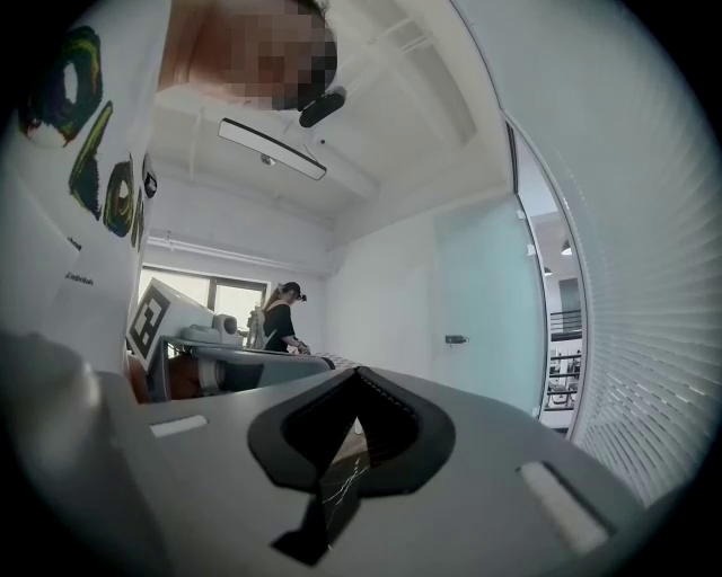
What's the distance between the surface at <487, 169> and the surface at <396, 201>?
About 1.33 m.
farther from camera: the surface at <395, 191> or the surface at <419, 290>?
The surface at <395, 191>.
Measure the surface at <260, 290> to the surface at <496, 234>, straight line.
About 3.54 m.
which one is more distant the surface at <496, 234> or the surface at <205, 290>
The surface at <205, 290>.
Checking: how far is the surface at <260, 290> from my camera right now?
About 2.81 m.
Looking at this photo, what's the depth of the surface at <487, 169>?
About 1.49 m.
From the viewpoint of this shot, is the surface at <396, 201> under 3.5 m away?
Yes.
